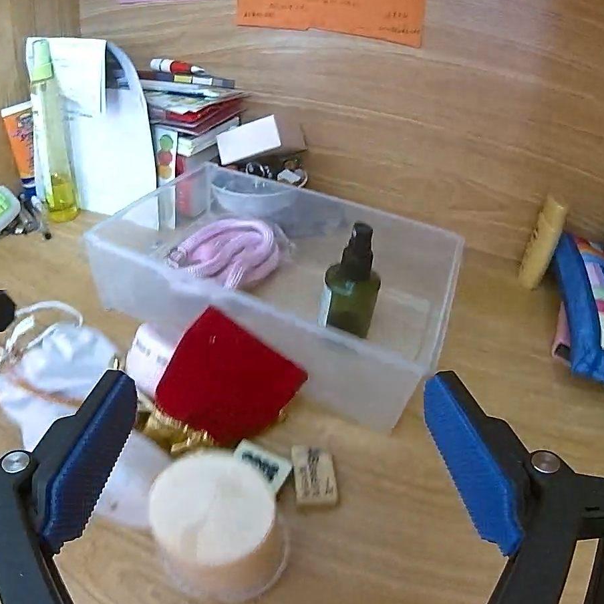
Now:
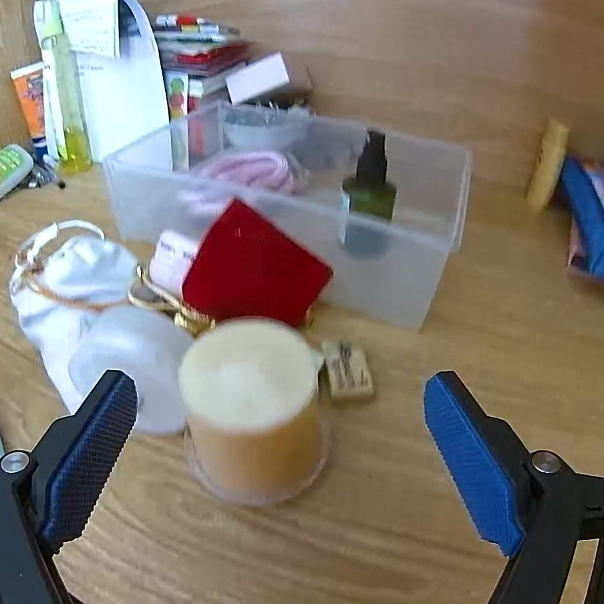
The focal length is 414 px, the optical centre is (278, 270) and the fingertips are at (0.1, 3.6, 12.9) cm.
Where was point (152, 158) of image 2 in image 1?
[133, 235]
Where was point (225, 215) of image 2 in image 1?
[199, 322]
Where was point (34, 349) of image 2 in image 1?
[15, 427]
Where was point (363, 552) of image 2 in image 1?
out of view
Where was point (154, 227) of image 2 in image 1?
[136, 300]
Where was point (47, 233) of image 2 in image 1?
[25, 321]
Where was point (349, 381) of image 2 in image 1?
[314, 489]
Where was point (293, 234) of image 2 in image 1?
[269, 339]
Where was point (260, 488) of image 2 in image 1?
[224, 585]
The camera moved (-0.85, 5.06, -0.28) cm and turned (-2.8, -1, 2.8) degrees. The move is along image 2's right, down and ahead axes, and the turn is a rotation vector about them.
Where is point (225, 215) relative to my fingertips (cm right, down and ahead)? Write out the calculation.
Match in image 1: (199, 322)
Lens distortion: small
With the camera's turn undone = (199, 322) rotated by (2.8, 1, -2.8) degrees = (209, 305)
Parallax in y = 305 − 215 = 90 px
Pixels from centre = 305 − 270 = 35 px
Depth = (focal length × move down − pixels from centre × move ahead) / parallax = (414 × 5.06 − 35 × (-0.28)) / 90 = (2094.84 − (-9.8)) / 90 = 2104.64 / 90 = 23.4 cm
Right of the camera = (x − centre x) × depth / focal length = (225 − 278) × 23.4 / 414 = -3.0 cm
Down from the camera = (y − centre y) × depth / focal length = (215 − 270) × 23.4 / 414 = -3.1 cm
Offset = (right, down, depth) − fingertips = (-3.0, -3.1, 23.4) − (0.1, 3.6, 12.9) = (-3.1, -6.7, 10.5) cm
Between the fingers? no
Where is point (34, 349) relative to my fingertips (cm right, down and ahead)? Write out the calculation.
Match in image 1: (15, 427)
Lens distortion: too large to triangulate
Depth ≈ 24.0 cm
Right of the camera ≈ -16.5 cm
Down from the camera ≈ 5.4 cm
Offset = (right, down, depth) − fingertips = (-16.5, 5.4, 24.0) − (0.1, 3.6, 12.9) = (-16.6, 1.8, 11.1) cm
Between the fingers? no
